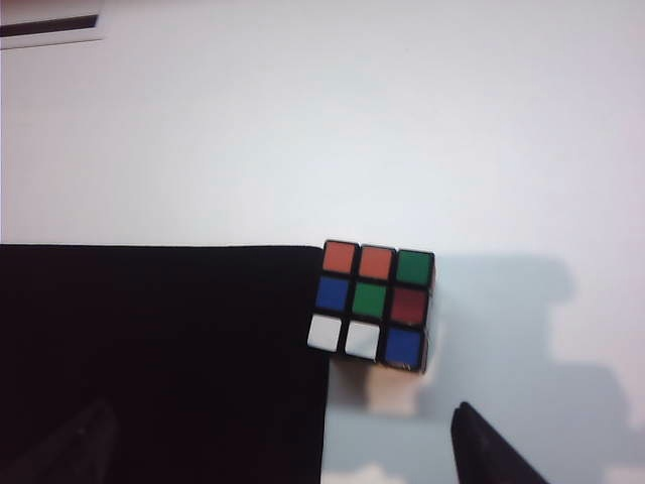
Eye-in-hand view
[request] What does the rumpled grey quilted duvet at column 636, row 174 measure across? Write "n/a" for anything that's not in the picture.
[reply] n/a
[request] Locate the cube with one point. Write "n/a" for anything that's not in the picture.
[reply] column 374, row 304
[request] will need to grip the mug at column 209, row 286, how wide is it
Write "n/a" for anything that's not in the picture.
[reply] n/a
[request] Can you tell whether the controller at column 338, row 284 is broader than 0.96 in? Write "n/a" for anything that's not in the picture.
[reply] n/a
